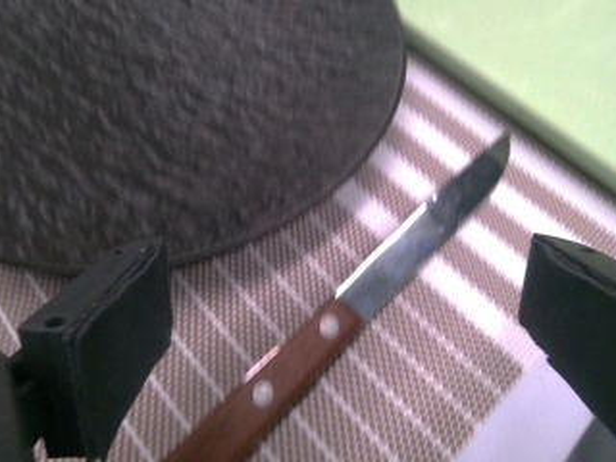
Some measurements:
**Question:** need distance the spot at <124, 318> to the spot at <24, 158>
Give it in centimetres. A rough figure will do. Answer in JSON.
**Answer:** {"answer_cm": 11}

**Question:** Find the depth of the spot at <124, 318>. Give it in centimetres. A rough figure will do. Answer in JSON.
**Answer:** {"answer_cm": 7}

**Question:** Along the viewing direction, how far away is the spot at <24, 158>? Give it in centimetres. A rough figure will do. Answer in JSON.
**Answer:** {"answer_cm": 15}

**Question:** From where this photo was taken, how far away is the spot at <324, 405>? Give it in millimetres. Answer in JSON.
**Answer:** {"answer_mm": 130}

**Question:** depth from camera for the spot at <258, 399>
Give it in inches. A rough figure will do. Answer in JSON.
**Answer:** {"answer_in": 5}

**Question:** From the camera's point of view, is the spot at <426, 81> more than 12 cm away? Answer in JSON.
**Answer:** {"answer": true}

